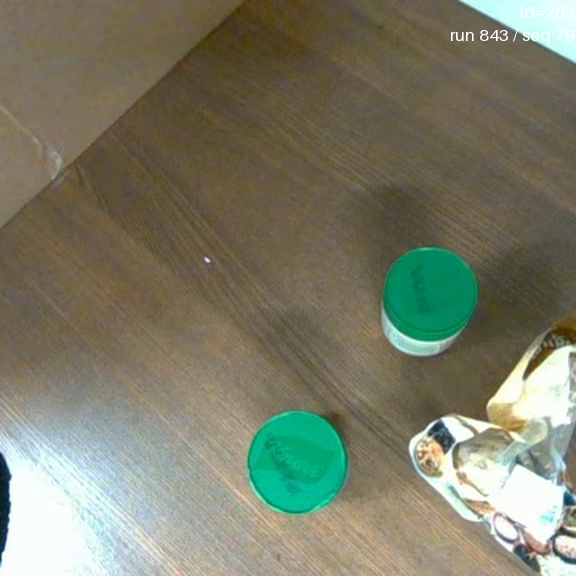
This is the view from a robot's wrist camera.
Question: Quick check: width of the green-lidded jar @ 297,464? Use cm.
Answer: Approximately 6.6 centimeters.

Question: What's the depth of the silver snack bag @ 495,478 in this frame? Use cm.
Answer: I'd estimate 35.3 centimeters.

